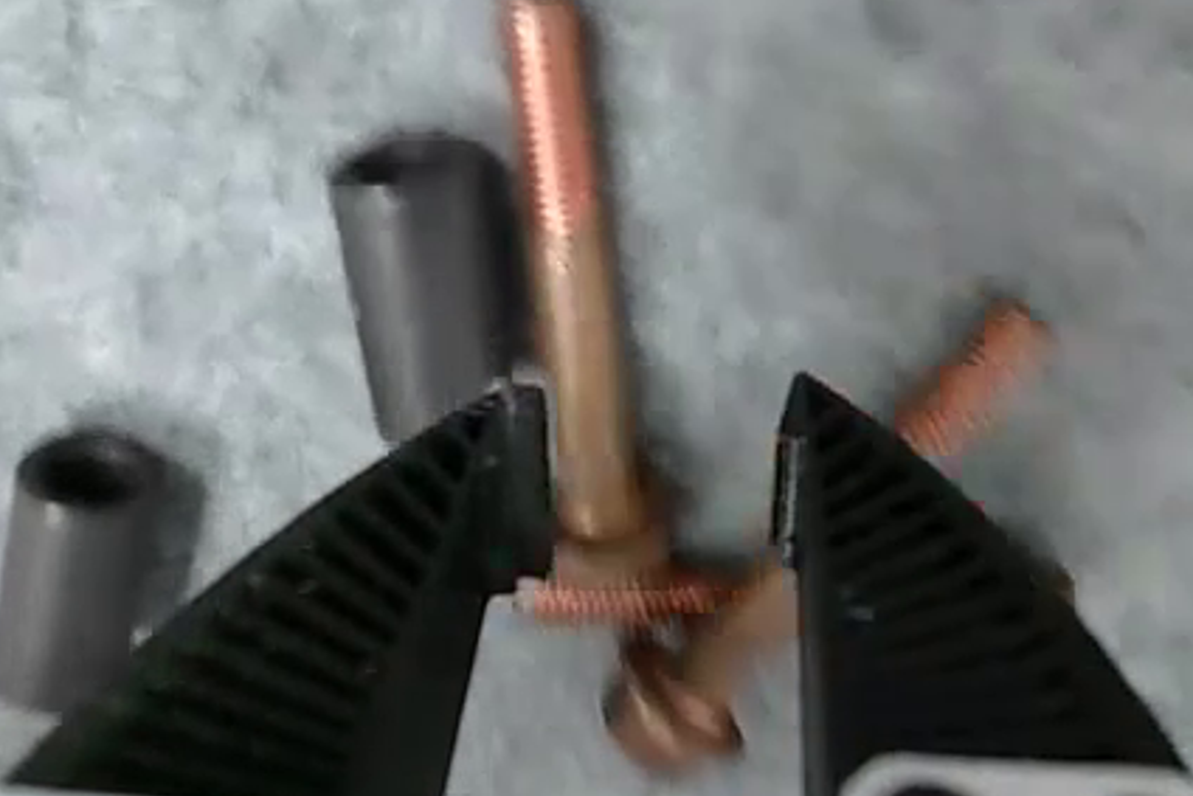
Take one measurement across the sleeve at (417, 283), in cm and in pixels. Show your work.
Physical span ≈ 2.1 cm
Edge pixels: (351, 297), (519, 263)
Span in pixels = √((519 - 351)² + (297 - 263)²) = 171 px
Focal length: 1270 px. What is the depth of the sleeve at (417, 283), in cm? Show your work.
Distance from the camera = focal length × physical span / span in pixels = 1270 × 2.1 / 171 = 15.6 cm
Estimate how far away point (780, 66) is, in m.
0.146
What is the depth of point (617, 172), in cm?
15.1
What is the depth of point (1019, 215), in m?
0.156
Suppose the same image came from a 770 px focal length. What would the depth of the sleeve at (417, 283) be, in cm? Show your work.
Distance from the camera = focal length × physical span / span in pixels = 770 × 2.1 / 171 = 9.5 cm
